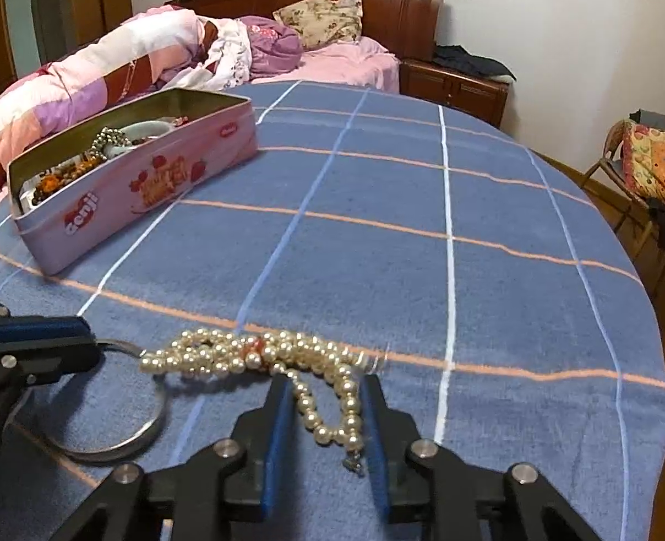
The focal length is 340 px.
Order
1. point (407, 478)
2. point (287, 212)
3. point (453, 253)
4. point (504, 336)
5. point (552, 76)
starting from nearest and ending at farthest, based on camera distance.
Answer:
1. point (407, 478)
2. point (504, 336)
3. point (453, 253)
4. point (287, 212)
5. point (552, 76)

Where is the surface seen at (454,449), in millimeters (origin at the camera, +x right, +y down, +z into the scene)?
(44, 63, 102)

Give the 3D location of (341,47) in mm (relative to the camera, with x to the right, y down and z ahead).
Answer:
(51, -1051, 1335)

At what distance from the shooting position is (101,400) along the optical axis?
0.111 metres

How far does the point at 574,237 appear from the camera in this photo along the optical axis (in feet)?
0.640

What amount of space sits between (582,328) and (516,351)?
48 millimetres

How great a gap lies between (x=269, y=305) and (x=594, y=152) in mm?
2161

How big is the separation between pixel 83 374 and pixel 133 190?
0.124 meters

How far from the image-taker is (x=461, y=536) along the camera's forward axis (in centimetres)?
4.5

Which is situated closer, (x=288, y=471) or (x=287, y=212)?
(x=288, y=471)

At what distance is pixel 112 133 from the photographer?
23.6cm

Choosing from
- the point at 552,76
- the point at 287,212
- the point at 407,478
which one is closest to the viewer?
the point at 407,478

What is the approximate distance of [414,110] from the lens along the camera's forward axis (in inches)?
13.43

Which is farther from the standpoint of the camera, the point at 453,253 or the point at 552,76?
the point at 552,76

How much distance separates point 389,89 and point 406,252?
1.446m

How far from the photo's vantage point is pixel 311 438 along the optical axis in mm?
108

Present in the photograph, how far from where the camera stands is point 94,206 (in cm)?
17.0

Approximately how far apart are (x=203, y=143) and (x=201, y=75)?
33.51 inches

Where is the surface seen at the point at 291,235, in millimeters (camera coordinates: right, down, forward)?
(-23, -20, 189)

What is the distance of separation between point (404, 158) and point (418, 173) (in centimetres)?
2.5

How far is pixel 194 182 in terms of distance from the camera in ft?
0.752

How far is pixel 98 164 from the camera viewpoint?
0.227 meters

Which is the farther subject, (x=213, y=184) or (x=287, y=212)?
(x=213, y=184)
